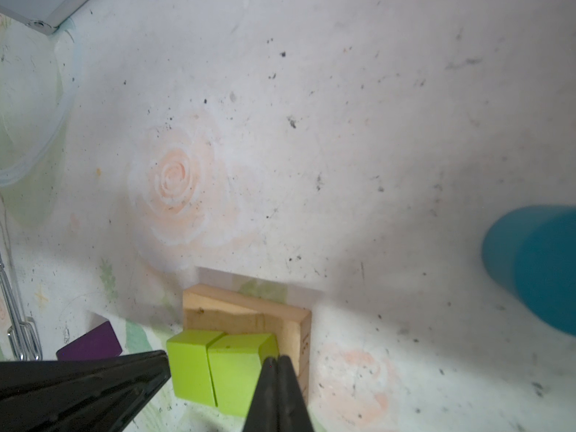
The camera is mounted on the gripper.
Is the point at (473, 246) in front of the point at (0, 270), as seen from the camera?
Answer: yes
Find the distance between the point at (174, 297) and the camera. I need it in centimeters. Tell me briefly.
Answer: About 16.3 centimetres.
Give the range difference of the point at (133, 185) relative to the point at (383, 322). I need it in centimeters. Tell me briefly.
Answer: 6.9 centimetres.
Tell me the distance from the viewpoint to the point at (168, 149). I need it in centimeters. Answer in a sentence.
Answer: The point at (168, 149) sits about 15.9 centimetres away.
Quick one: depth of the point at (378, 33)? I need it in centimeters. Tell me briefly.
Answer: Approximately 10.5 centimetres.
